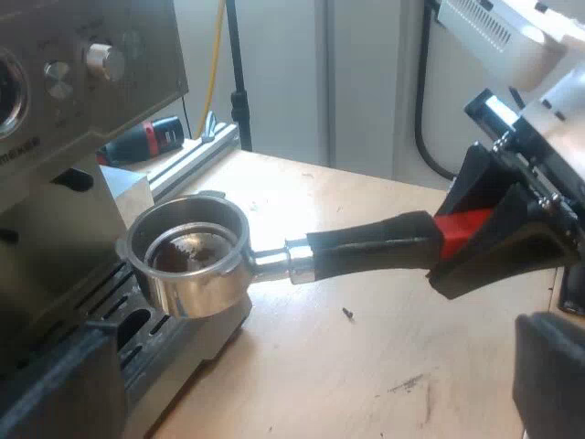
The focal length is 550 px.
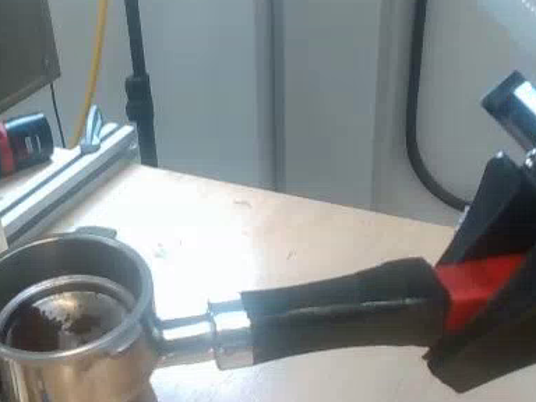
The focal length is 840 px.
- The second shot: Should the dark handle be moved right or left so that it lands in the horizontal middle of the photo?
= left
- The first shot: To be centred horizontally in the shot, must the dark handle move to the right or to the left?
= left
